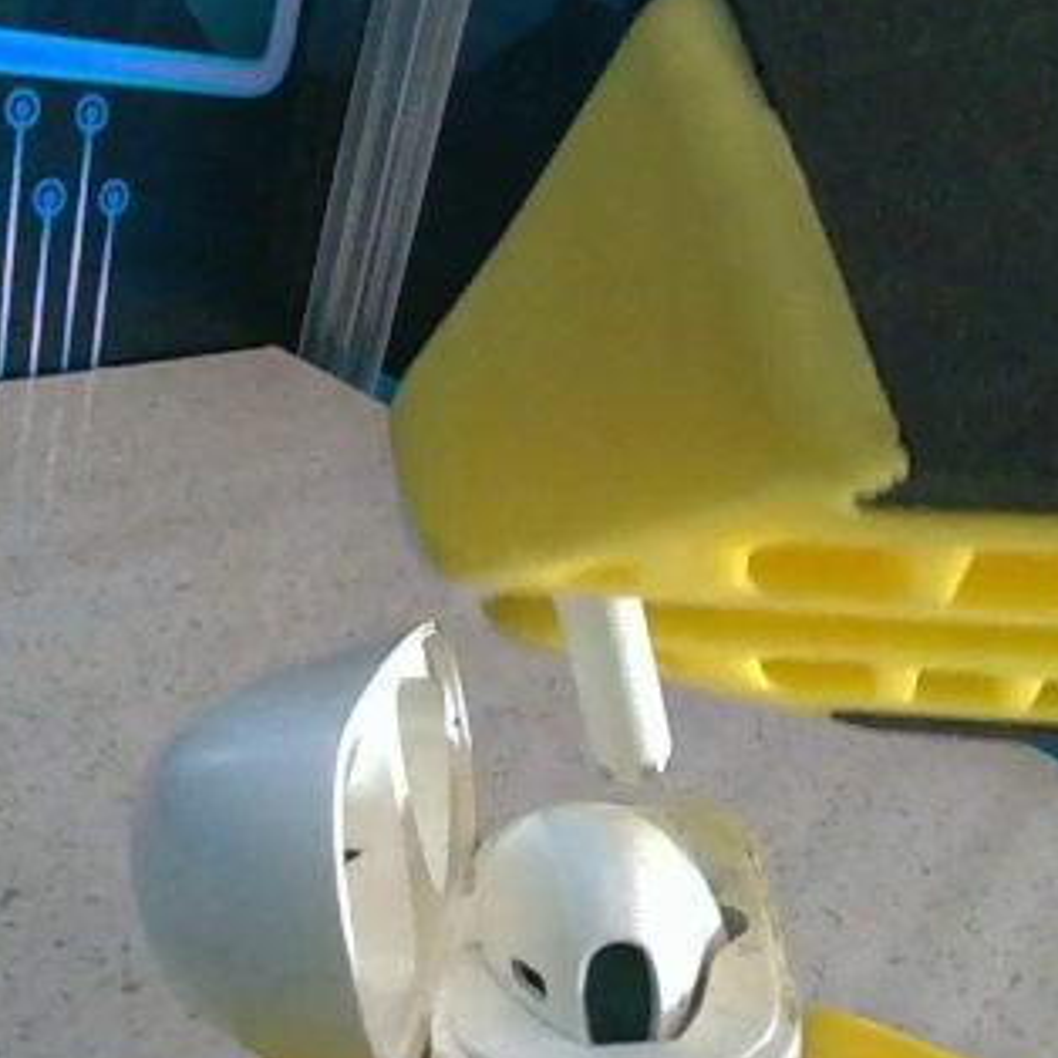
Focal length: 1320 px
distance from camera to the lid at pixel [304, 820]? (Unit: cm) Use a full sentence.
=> Measured from the camera, the lid at pixel [304, 820] is 6.4 cm away.
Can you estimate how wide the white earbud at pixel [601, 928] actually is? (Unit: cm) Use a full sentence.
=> The span of the white earbud at pixel [601, 928] from edge to edge is 1.4 cm.
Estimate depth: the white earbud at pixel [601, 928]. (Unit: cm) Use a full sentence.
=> The range from the camera to the white earbud at pixel [601, 928] is 6.7 cm.
